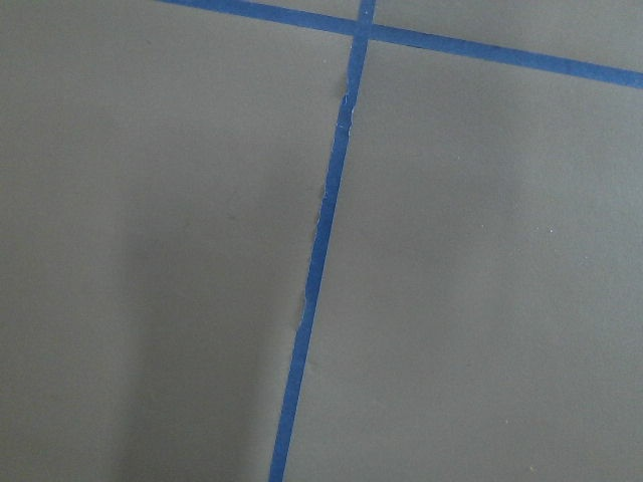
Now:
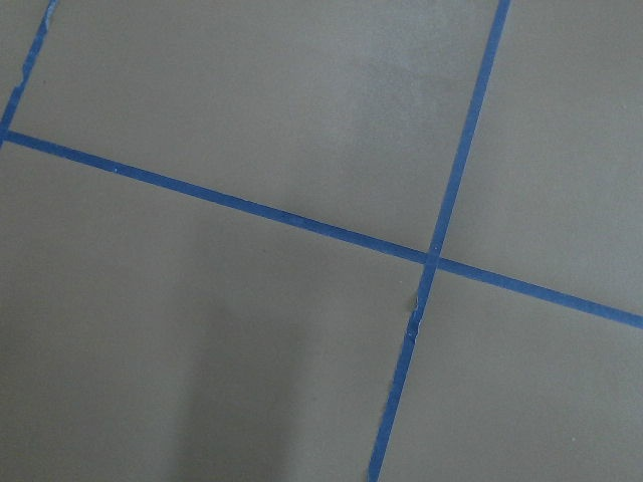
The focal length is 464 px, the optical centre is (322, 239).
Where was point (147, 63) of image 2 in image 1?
out of view
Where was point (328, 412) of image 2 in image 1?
[250, 230]
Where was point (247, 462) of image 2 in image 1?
[161, 298]
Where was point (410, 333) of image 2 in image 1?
[342, 125]
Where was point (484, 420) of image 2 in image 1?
[440, 220]
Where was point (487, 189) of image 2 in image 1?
out of view
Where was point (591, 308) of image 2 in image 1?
[568, 69]
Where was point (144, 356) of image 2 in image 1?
[20, 189]
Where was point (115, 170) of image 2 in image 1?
out of view
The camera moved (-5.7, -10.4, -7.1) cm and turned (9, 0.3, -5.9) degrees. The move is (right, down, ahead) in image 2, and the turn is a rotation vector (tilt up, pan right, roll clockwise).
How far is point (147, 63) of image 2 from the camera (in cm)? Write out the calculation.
Same point in image 1: out of view, so can't triangulate
Depth ≈ 42.3 cm
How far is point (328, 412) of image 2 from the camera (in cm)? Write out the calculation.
Same point in image 1: (250, 230)
Lens distortion: small
With the camera's turn undone = (250, 230) rotated by (-9, -0.3, 5.9) degrees = (244, 296)
Shift in y = 296 - 412 = -116 px
Pixels from centre = 296 - 239 = 57 px
Depth = (focal length · move down - pixels from centre · move ahead) / shift = (464 · (-10.4) - 57 · (-7.1)) / (-116) = (-4825.6 - (-404.7)) / (-116) = -4420.9 / (-116) = 38.1 cm
